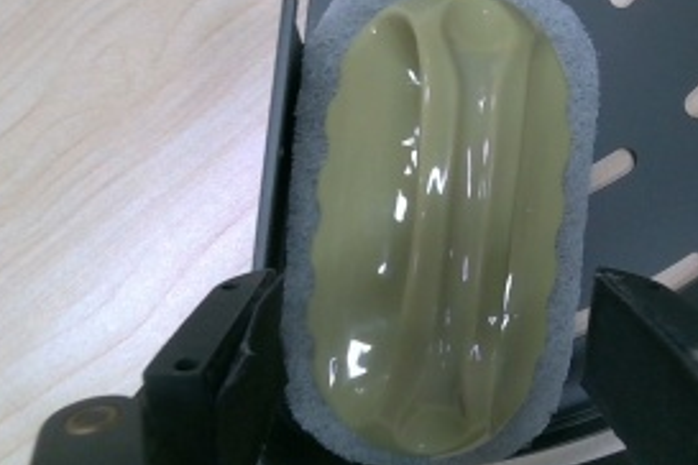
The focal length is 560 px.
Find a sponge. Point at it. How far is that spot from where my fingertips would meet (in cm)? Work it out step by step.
Where the fingertips would meet: at (428, 310), depth ≈ 11.4 cm
Sponge: at (402, 445), depth ≈ 13.8 cm
Forward = object depth − fingertip depth = 13.8 − 11.4 = 2.4 cm
Right of the fingertips ≈ -0.4 cm
Down from the fingertips ≈ 3.5 cm
Straight-line distance = √(forward² + right² + down²) = √(2.4² + (-0.4)² + 3.5²) = 4.3 cm
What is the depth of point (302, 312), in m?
0.145
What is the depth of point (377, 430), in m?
0.138
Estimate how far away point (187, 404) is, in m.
0.069
